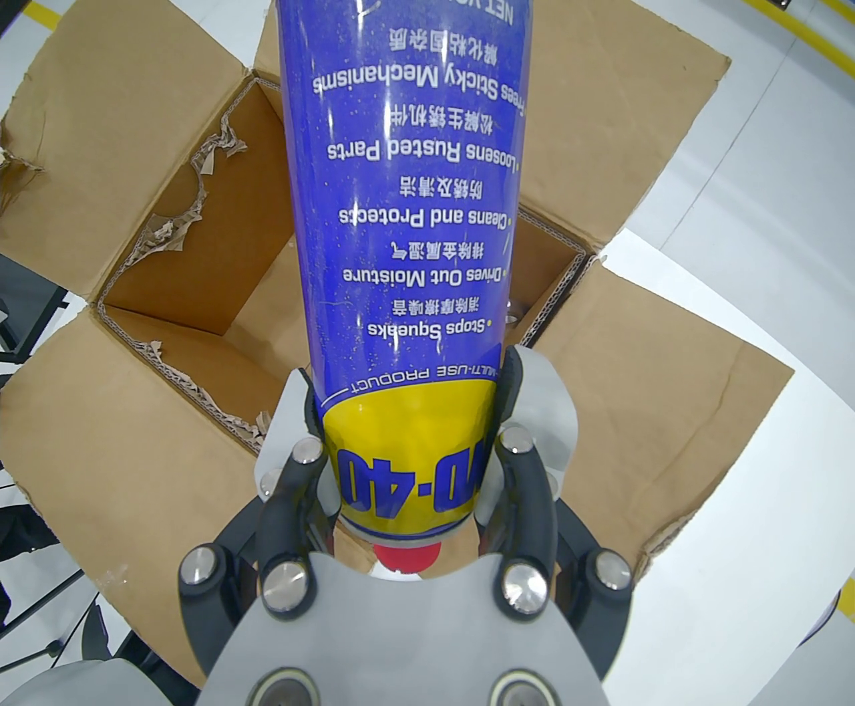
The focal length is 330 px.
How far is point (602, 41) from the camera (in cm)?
16.8
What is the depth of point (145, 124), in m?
0.225
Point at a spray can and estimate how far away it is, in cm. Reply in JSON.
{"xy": [401, 199], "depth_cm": 6.9}
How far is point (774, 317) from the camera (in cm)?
84.6
